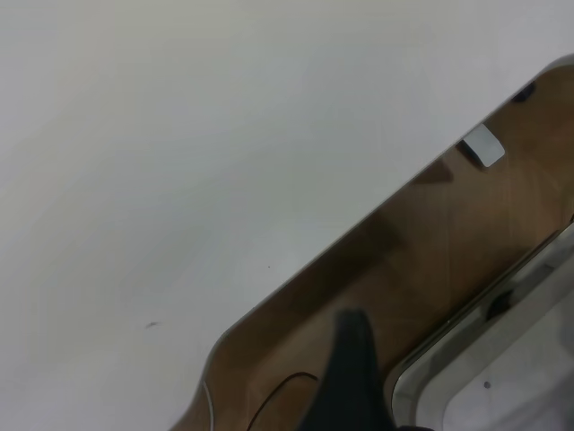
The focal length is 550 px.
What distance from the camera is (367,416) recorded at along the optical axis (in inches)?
3.32

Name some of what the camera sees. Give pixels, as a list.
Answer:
- brown wood-look floor (431, 260)

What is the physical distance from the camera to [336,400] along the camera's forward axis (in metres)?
0.089
